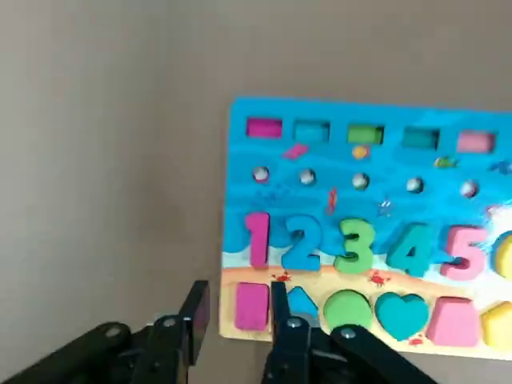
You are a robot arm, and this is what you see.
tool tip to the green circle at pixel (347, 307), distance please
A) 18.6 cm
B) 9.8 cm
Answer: B
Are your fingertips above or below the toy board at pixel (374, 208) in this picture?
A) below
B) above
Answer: A
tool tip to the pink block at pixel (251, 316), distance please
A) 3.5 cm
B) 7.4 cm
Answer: B
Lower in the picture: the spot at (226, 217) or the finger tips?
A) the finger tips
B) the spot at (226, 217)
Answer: A
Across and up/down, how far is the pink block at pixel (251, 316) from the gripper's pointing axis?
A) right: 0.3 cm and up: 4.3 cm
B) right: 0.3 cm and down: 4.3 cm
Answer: B
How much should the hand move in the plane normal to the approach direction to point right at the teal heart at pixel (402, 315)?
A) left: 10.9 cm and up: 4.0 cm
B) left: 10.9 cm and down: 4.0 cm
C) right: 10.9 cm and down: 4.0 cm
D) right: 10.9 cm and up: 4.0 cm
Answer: C
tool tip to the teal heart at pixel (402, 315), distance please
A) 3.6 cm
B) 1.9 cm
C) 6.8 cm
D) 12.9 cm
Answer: D
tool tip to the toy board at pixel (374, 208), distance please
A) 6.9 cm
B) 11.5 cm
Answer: B
